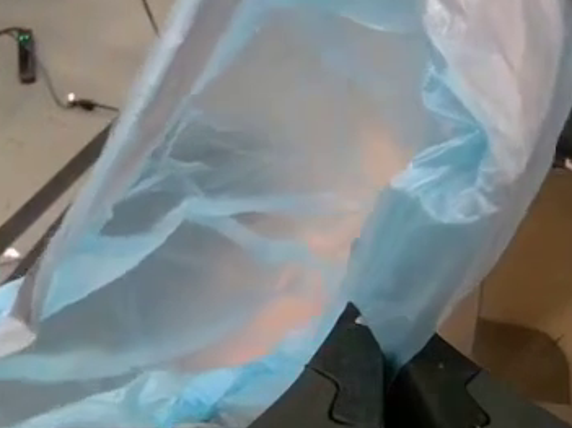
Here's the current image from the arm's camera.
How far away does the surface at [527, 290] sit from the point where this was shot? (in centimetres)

50.7 cm

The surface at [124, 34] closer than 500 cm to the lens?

yes

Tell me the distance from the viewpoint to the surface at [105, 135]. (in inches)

73.1 in

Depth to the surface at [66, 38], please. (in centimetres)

218.2 cm

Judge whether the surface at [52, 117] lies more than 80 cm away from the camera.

yes

